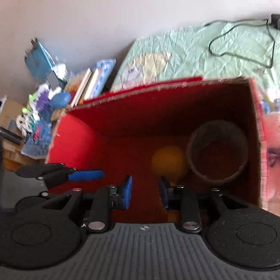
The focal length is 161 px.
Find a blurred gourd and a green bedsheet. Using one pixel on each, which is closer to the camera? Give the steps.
Blurred gourd: pixel (168, 161), depth ≈ 22.0 cm
Green bedsheet: pixel (220, 64), depth ≈ 30.6 cm
Compare the depths: 22.0 < 30.6
Closer: blurred gourd
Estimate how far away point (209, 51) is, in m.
0.338
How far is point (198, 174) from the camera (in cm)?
18.3
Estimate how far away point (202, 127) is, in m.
0.206
